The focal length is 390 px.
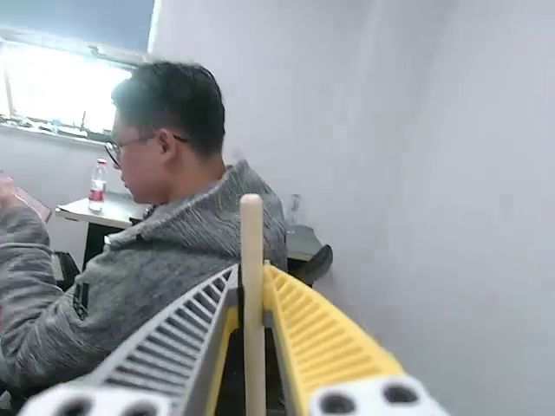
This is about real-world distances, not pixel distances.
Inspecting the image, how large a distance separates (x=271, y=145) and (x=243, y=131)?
14.3cm

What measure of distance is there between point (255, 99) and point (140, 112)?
125.1 cm

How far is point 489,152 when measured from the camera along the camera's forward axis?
3.449 ft

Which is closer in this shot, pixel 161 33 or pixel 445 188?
pixel 445 188

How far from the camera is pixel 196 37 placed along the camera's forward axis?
171.2 centimetres

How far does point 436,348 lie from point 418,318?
0.125 m

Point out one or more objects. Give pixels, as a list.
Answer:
- held stick [252, 227]

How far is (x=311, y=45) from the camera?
5.556 feet

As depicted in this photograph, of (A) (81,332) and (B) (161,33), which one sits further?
(B) (161,33)

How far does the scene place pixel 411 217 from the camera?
137.3 centimetres

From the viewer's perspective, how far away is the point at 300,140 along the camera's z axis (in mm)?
1766

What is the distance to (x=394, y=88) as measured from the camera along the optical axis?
156.6cm

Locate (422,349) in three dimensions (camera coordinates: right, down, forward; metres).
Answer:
(0.470, 0.446, 1.204)

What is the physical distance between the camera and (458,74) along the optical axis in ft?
4.059

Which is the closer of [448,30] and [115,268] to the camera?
[115,268]

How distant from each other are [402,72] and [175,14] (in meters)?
0.982

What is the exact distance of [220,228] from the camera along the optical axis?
1.703 feet

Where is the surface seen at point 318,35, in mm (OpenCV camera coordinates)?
(215, -716, 1685)
